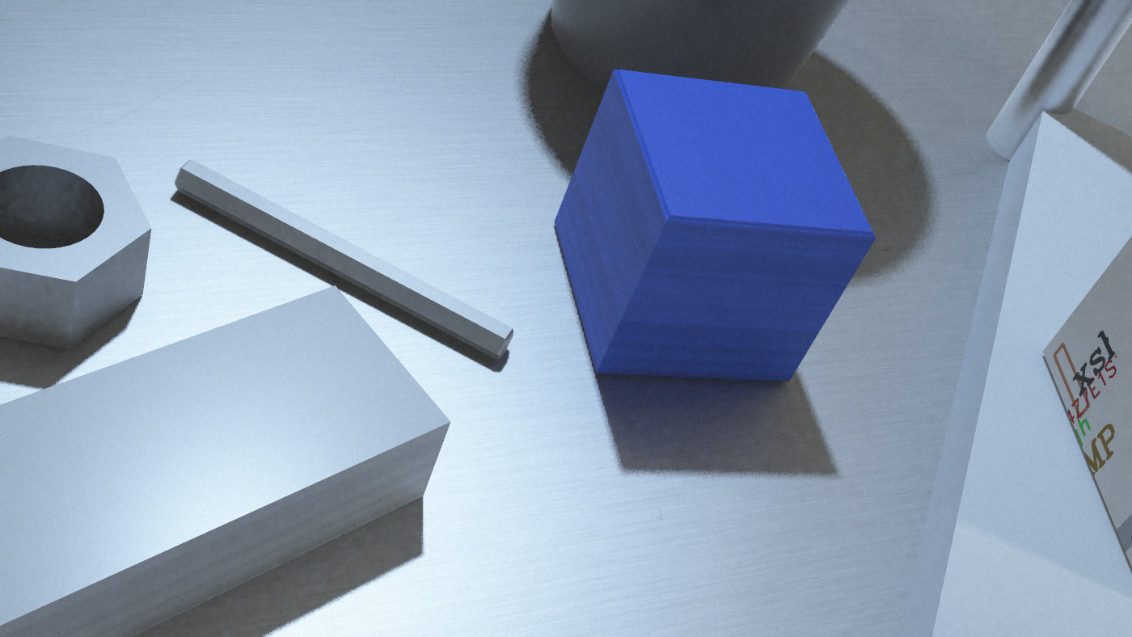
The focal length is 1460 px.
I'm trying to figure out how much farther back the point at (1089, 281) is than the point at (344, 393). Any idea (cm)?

8.9 centimeters

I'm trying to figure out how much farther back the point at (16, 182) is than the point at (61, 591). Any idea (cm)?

5.9 centimeters

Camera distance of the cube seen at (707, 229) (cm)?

25.9 centimeters

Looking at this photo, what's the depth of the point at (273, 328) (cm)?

24.0 centimeters

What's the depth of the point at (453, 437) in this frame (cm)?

26.2 centimeters

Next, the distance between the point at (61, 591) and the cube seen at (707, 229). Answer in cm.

12.4 centimeters

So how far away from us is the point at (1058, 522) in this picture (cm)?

26.7 centimeters

